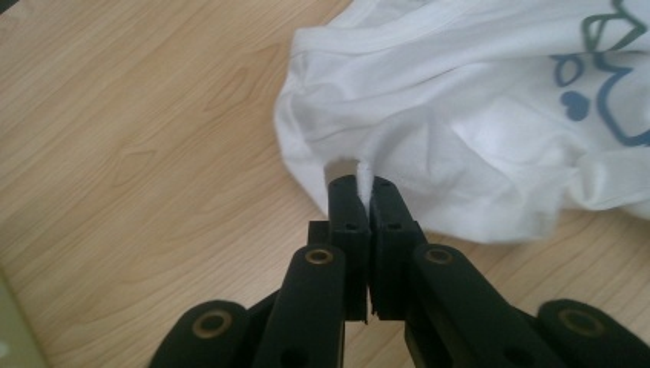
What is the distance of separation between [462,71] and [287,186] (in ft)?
0.35

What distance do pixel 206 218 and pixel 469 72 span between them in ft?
0.51

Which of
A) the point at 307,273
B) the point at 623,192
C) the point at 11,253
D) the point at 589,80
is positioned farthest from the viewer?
the point at 11,253

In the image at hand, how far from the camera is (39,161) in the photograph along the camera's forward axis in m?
0.21

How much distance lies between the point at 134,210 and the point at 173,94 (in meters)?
0.07

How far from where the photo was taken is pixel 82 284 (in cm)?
17.8

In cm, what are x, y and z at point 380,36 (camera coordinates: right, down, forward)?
(3.0, -8.1, 18.2)

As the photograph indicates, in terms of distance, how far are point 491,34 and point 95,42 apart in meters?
0.25

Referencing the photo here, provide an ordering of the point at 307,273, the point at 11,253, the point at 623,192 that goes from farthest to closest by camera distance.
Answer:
the point at 11,253 > the point at 623,192 > the point at 307,273

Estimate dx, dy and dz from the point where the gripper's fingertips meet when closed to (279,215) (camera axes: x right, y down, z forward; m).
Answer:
(-0.034, 0.009, 0.061)

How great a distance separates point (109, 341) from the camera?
167 mm

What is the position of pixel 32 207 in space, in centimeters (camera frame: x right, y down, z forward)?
(-17.5, 1.4, 19.7)

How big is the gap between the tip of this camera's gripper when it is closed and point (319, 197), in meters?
0.06

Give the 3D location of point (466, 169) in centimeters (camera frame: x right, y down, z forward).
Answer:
(6.4, -0.7, 15.1)

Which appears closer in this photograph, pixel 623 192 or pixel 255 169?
pixel 623 192

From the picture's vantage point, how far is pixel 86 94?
21.6cm

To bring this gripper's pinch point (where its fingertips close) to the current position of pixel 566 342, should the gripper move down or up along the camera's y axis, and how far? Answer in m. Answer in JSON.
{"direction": "down", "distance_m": 0.017}

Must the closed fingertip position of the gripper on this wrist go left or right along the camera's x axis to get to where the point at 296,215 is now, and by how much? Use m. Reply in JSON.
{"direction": "left", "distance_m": 0.025}

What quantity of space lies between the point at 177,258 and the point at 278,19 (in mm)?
157

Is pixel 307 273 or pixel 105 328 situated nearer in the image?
pixel 307 273

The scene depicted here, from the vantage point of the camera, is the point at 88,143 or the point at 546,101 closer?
the point at 546,101

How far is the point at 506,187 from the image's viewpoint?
0.15 meters

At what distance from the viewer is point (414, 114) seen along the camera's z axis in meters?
0.16

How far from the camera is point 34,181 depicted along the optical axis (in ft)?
0.66

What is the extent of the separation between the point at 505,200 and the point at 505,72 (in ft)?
0.21

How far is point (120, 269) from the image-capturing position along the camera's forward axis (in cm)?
17.8

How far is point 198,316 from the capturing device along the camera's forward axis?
5.7 centimetres
